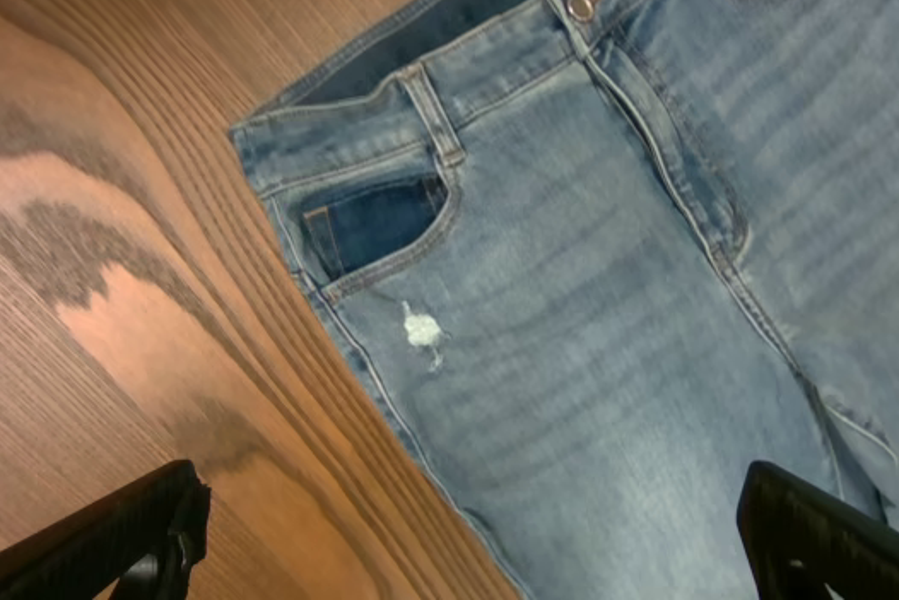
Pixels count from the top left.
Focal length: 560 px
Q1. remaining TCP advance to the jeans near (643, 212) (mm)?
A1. 239 mm

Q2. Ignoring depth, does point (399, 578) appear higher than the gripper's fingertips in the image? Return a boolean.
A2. false

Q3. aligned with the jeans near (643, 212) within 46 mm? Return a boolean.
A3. false

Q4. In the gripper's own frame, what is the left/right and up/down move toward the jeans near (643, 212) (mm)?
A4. right 97 mm / down 27 mm

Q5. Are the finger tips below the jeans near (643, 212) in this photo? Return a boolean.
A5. true

